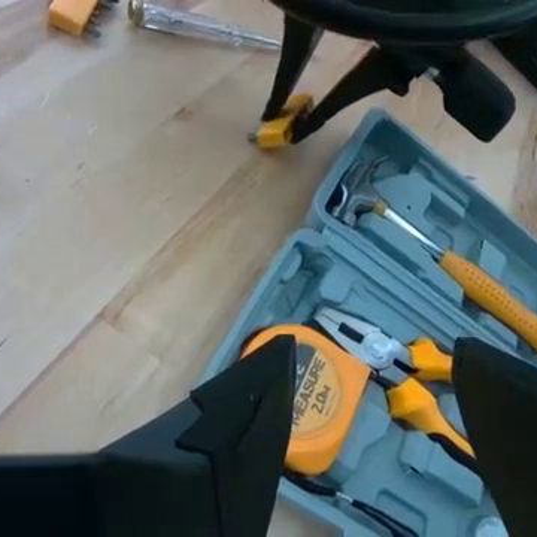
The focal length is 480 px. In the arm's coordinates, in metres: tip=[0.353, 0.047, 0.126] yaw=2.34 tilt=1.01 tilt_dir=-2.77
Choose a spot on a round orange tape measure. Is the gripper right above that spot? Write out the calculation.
Round orange tape measure: at (330, 372)
Going straight down, the gripper lands at: (202, 455)
Error right in the image ≈ 0.046 m
Error up in the image ≈ 0.036 m
Image right, in the arm's axes = (cos(yaw), sin(yaw)) = (cos(2.34), sin(2.34)) = (-0.696, 0.718)
Image up, in the arm's axes = (-sin(yaw), cos(yaw)) = (-0.718, -0.696)
Move = error right * image right + error up * image up = 0.046 * (-0.696, 0.718) + 0.036 * (-0.718, -0.696) = (-0.058, 0.008) m
New position = tip + move = (0.353, 0.047) + (-0.058, 0.008) = (0.295, 0.055) m
Length of the move = sqrt((-0.058)^2 + 0.008^2) = 0.059 m
Lined up (within 0.02 m)? 0.059 >= 0.02, so no
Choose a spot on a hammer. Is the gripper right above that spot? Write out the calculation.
Hammer: at (357, 199)
Going straight down, the gripper lands at: (202, 455)
Error right in the image ≈ 0.065 m
Error up in the image ≈ 0.149 m
Image right, in the arm's axes = (cos(yaw), sin(yaw)) = (cos(2.34), sin(2.34)) = (-0.696, 0.718)
Image up, in the arm's axes = (-sin(yaw), cos(yaw)) = (-0.718, -0.696)
Move = error right * image right + error up * image up = 0.065 * (-0.696, 0.718) + 0.149 * (-0.718, -0.696) = (-0.152, -0.057) m
New position = tip + move = (0.353, 0.047) + (-0.152, -0.057) = (0.201, -0.010) m
Length of the move = sqrt((-0.152)^2 + (-0.057)^2) = 0.162 m
Lined up (within 0.02 m)? 0.162 >= 0.02, so no
